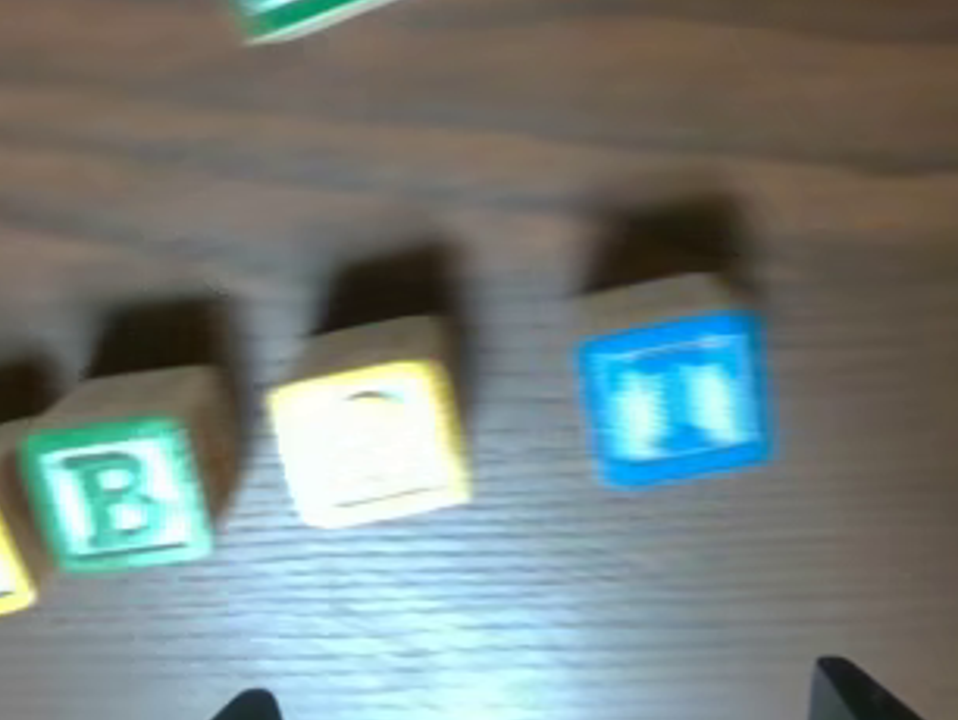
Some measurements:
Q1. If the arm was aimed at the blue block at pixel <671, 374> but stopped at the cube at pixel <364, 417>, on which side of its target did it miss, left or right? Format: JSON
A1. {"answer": "left"}

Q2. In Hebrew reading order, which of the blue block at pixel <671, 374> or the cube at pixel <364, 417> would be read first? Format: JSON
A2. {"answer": "the blue block"}

